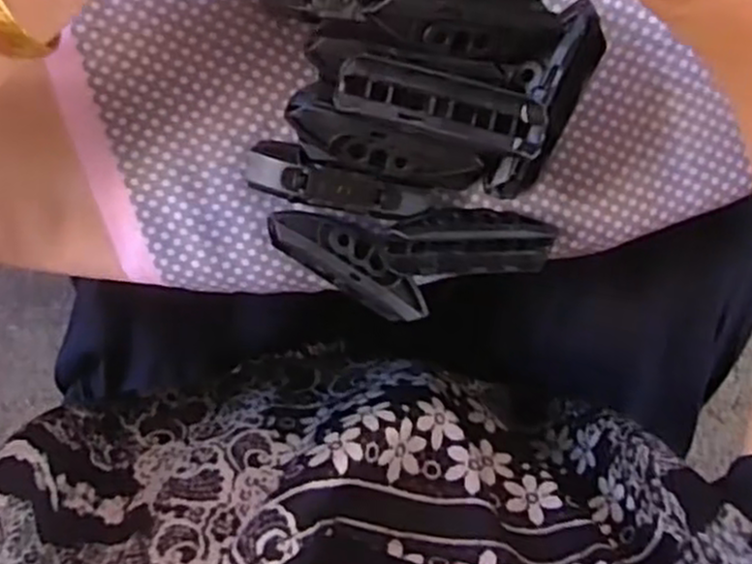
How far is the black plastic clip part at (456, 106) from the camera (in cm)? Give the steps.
Opposite edges: (336, 78), (547, 132)
Physical span ≈ 7.6 cm
Apparent span = √((547 − 336)² + (132 − 78)²) = 218 px
Focal length ≈ 740 px
Depth = focal length × physical span / apparent span = 740 × 7.6 / 218 = 25.8 cm
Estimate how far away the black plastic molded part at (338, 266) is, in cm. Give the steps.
Opposite edges: (274, 212), (428, 314)
Physical span ≈ 7.2 cm
Apparent span = √((428 − 274)² + (314 − 212)²) = 185 px
Depth = focal length × physical span / apparent span = 740 × 7.2 / 185 = 28.8 cm
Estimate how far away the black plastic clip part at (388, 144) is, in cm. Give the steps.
Opposite edges: (287, 106), (470, 186)
Physical span ≈ 7.3 cm
Apparent span = √((470 − 287)² + (186 − 106)²) = 200 px
Depth = focal length × physical span / apparent span = 740 × 7.3 / 200 = 27.0 cm
